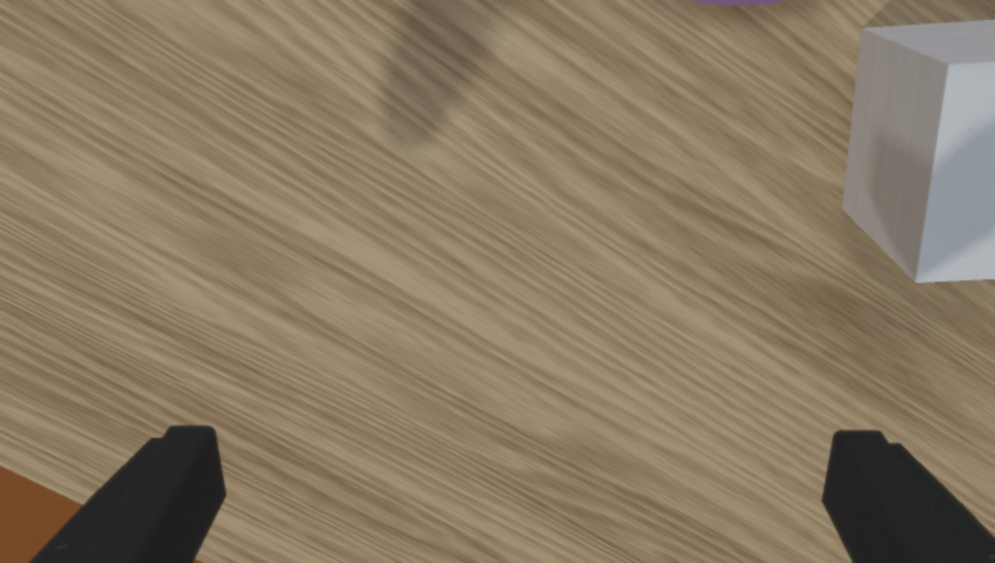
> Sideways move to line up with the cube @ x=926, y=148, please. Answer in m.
The TCP must translate sideways to align with the cube @ x=926, y=148, by 0.071 meters right.
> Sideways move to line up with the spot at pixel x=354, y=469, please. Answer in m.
The TCP must translate sideways to align with the spot at pixel x=354, y=469, by 0.044 meters left.
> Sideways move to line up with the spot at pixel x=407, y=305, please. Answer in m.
The TCP must translate sideways to align with the spot at pixel x=407, y=305, by 0.028 meters left.
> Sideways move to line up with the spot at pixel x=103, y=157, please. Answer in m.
The TCP must translate sideways to align with the spot at pixel x=103, y=157, by 0.095 meters left.
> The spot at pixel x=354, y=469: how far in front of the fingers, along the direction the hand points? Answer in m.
Measured along the approach axis, the fingertips are short of the spot at pixel x=354, y=469 by 0.080 meters.
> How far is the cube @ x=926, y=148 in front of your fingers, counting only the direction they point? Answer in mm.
Along where the gripper points, the separation between its tips and the cube @ x=926, y=148 is 42 millimeters.
